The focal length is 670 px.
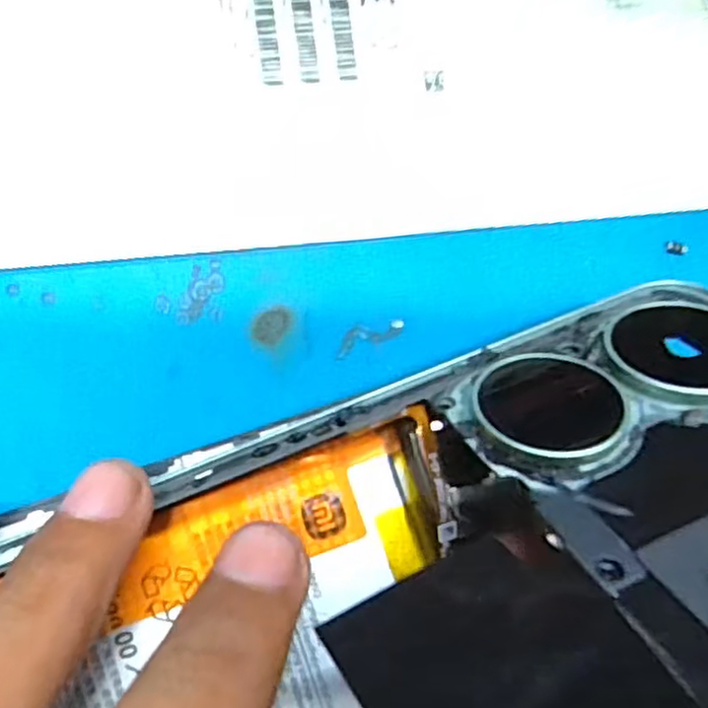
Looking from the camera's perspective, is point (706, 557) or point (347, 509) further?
point (347, 509)

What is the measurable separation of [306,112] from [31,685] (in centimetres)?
9.7

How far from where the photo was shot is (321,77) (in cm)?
11.9

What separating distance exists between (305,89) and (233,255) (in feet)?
0.102

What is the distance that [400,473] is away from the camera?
0.358 feet

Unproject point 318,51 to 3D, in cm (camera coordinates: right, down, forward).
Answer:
(-0.7, -5.2, 11.9)

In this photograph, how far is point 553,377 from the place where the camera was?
0.101 metres

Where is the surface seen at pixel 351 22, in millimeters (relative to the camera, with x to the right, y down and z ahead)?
(-1, -57, 121)

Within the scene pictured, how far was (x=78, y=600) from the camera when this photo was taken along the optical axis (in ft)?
0.224

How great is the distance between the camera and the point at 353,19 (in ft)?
0.400

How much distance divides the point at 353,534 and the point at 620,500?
37mm

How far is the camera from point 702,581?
80mm

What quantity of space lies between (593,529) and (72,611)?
6.2 centimetres

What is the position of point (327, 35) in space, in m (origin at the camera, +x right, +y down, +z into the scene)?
(-0.005, -0.054, 0.120)

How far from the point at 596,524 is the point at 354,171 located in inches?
2.73

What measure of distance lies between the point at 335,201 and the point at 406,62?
0.028 meters

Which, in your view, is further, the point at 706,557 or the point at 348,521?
the point at 348,521

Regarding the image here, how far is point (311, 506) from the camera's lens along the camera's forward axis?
0.102m

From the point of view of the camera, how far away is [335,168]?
11.9 cm

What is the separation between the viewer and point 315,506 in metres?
0.102
